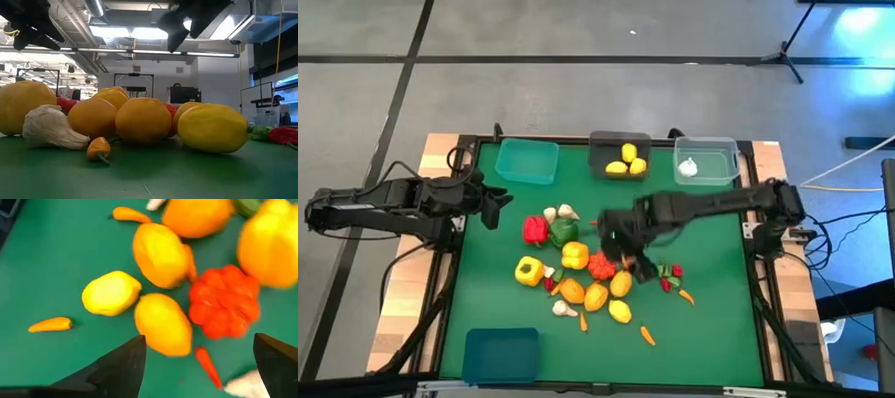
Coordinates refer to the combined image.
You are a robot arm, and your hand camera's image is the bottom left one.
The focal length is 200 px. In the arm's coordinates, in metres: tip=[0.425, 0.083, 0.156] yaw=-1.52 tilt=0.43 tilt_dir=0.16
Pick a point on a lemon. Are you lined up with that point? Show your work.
Lemon: at (163, 322)
Going straight down, the gripper lands at: (191, 334)
Gap right in the image ~ -0.030 m
Gap up in the image ~ 0.013 m
Image right, in the arm's axes = (cos(yaw), sin(yaw)) = (cos(-1.52), sin(-1.52)) = (0.051, -0.999)
Image up, in the arm's axes = (-sin(yaw), cos(yaw)) = (0.999, 0.051)
Move = gap right * image right + gap up * image up = -0.030 * (0.051, -0.999) + 0.013 * (0.999, 0.051) = (0.011, 0.031) m
New position = tip + move = (0.425, 0.083) + (0.011, 0.031) = (0.436, 0.114) m
Distance to move = sqrt(0.011**2 + 0.031**2) = 0.033 m
Lined up (within 0.02 m)? 0.033 >= 0.02, so no
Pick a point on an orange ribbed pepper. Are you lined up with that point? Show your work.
Orange ribbed pepper: at (225, 300)
Going straight down, the gripper lands at: (191, 334)
Gap right in the image ~ 0.035 m
Gap up in the image ~ 0.035 m
Image right, in the arm's axes = (cos(yaw), sin(yaw)) = (cos(-1.52), sin(-1.52)) = (0.051, -0.999)
Image up, in the arm's axes = (-sin(yaw), cos(yaw)) = (0.999, 0.051)
Move = gap right * image right + gap up * image up = 0.035 * (0.051, -0.999) + 0.035 * (0.999, 0.051) = (0.037, -0.033) m
New position = tip + move = (0.425, 0.083) + (0.037, -0.033) = (0.462, 0.050) m
Distance to move = sqrt(0.037**2 + (-0.033)**2) = 0.050 m
Lined up (within 0.02 m)? 0.050 >= 0.02, so no
